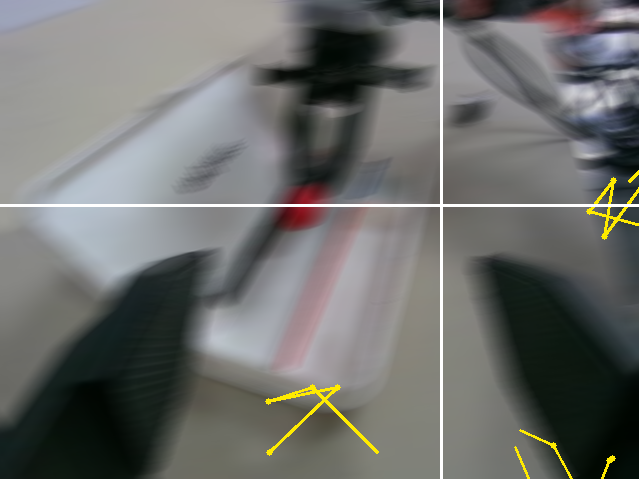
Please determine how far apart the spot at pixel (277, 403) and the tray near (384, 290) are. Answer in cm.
8.9 centimeters

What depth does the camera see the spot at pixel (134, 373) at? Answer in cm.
6.2 centimeters

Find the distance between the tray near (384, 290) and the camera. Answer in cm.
23.3 centimeters

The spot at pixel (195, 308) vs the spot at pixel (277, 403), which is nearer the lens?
The spot at pixel (195, 308)

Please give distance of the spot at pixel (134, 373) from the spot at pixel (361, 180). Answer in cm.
26.2 centimeters

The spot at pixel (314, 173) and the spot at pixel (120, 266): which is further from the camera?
The spot at pixel (314, 173)

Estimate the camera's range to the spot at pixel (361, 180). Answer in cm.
30.7 centimeters

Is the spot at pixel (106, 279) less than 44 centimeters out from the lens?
Yes

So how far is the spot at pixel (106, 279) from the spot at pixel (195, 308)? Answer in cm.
11.8 centimeters

